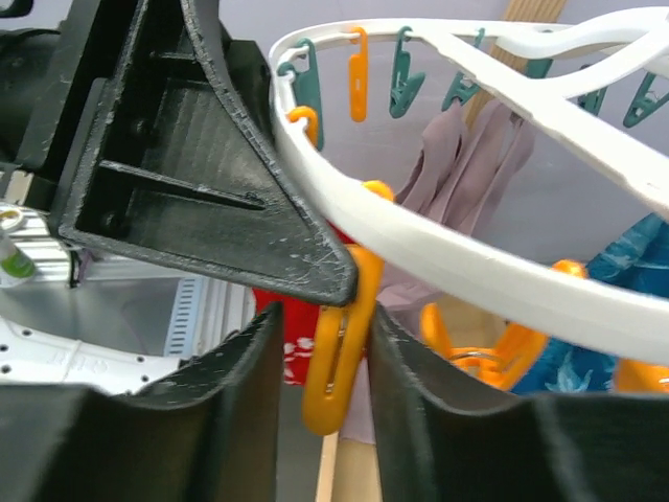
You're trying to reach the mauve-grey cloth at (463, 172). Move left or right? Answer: Right
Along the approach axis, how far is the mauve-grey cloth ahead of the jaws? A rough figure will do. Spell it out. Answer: Two hundred seventy-nine millimetres
